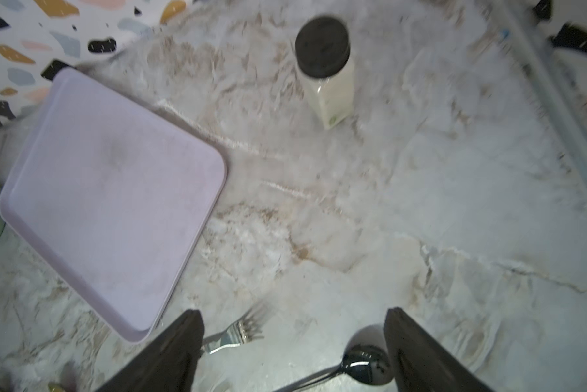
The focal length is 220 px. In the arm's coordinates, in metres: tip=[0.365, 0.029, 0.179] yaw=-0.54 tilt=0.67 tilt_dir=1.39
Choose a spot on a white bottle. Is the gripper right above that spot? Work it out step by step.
White bottle: at (326, 77)
Where the gripper would land: (334, 265)
Gap right in the image: about 0.007 m (measured parallel to the ground, though from here the point appears left of the landing spot)
Gap up in the image: about 0.151 m
Image right, in the arm's axes = (cos(yaw), sin(yaw)) = (cos(-0.54), sin(-0.54)) = (0.858, -0.514)
Image up, in the arm's axes = (-sin(yaw), cos(yaw)) = (0.514, 0.858)
Move = gap right * image right + gap up * image up = 0.007 * (0.858, -0.514) + 0.151 * (0.514, 0.858) = (0.084, 0.126) m
Goal = tip + move = (0.365, 0.029) + (0.084, 0.126) = (0.449, 0.155) m
Distance to move = sqrt(0.084^2 + 0.126^2) = 0.151 m
Lined up (within 0.02 m)? 0.151 >= 0.02, so no
